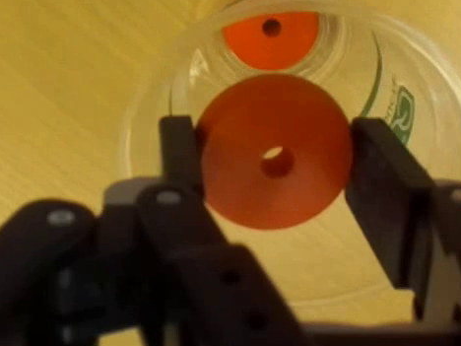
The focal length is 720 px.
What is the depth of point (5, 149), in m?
0.329
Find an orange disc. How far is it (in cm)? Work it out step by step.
Pixel: (274, 131)
Edges: (267, 74), (284, 227)
Size in pixels = √((284 - 267)² + (227 - 74)²) = 154 px
True size ≈ 3.7 cm
Depth = focal length · true size / size in pixels = 720 · 3.7 / 154 = 17.3 cm
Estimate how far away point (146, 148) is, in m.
0.317
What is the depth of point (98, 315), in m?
0.118
